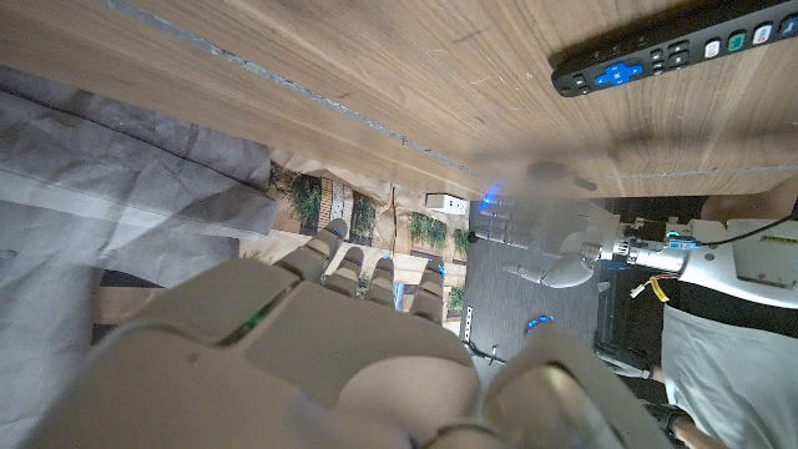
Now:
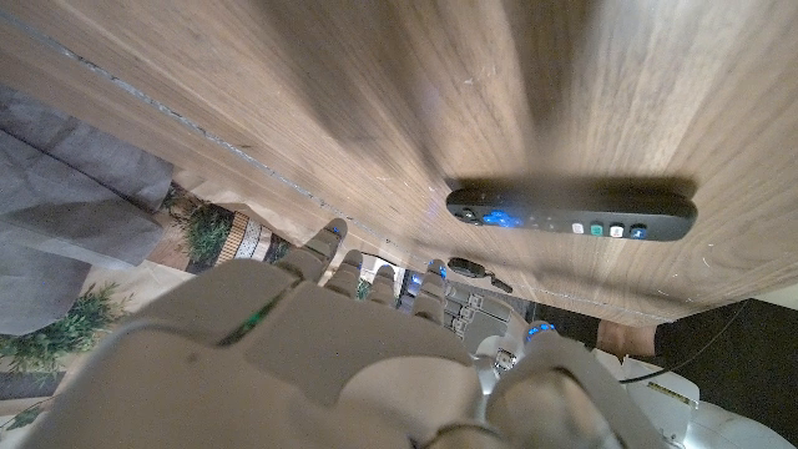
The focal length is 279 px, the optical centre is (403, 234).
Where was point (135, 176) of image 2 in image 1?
[244, 163]
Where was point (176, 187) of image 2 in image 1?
[274, 165]
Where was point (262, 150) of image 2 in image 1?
[359, 93]
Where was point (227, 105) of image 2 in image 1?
[341, 50]
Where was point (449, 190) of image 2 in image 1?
[550, 68]
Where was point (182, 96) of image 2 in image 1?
[301, 57]
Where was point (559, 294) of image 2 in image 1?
[655, 175]
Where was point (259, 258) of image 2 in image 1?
[348, 214]
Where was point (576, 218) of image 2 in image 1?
[712, 36]
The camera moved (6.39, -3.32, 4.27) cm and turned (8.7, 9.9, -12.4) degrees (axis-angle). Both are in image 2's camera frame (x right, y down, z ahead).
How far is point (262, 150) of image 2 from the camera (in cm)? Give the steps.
In image 1: (359, 93)
Lens distortion: small, but non-square pixels can throw off triangulation
Depth: about 27.6 cm
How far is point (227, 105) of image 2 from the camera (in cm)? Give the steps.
In image 1: (341, 50)
Lens distortion: small, but non-square pixels can throw off triangulation
Depth: about 20.8 cm
